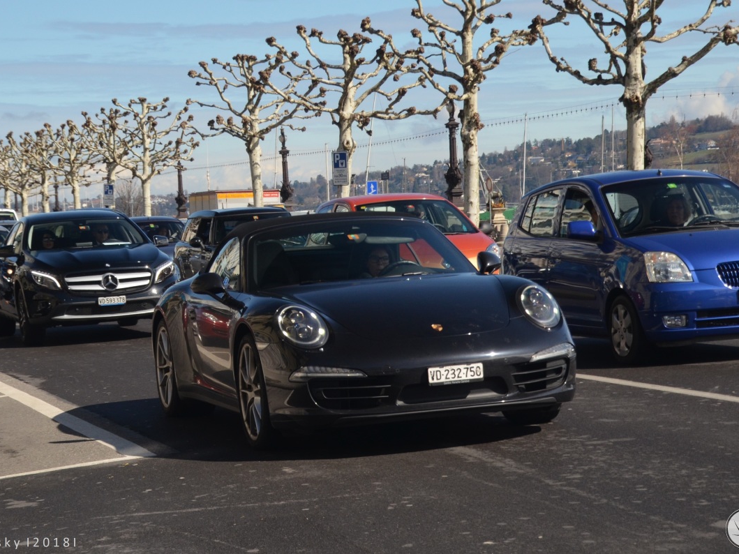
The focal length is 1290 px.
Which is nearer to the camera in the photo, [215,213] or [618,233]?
[618,233]

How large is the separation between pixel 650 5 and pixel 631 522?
24.9m

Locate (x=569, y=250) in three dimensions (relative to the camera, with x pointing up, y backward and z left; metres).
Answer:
(0.25, -12.02, -1.87)

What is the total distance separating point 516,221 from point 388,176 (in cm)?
4882

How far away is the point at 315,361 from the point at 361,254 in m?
1.37

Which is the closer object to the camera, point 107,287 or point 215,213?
point 107,287

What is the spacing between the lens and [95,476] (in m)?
7.12

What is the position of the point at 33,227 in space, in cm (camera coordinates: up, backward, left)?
(69, -1786, 466)

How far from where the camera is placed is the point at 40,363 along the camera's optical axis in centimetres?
1426

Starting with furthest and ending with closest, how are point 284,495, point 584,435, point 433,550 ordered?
point 584,435 > point 284,495 > point 433,550

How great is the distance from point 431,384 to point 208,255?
1332cm

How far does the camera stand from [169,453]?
25.4ft

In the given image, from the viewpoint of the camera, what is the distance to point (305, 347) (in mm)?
7012

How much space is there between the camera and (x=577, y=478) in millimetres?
6197

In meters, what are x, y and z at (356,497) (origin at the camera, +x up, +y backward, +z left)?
(-1.04, -6.06, 0.06)

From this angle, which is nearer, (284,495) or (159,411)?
(284,495)

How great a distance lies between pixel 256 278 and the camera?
811 cm

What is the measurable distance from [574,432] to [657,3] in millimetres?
22876

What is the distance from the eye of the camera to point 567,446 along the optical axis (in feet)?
23.4

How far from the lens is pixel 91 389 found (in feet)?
37.3

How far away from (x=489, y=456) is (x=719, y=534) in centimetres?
209

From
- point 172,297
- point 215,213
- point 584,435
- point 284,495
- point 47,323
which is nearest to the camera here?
point 284,495

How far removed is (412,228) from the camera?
8.60m
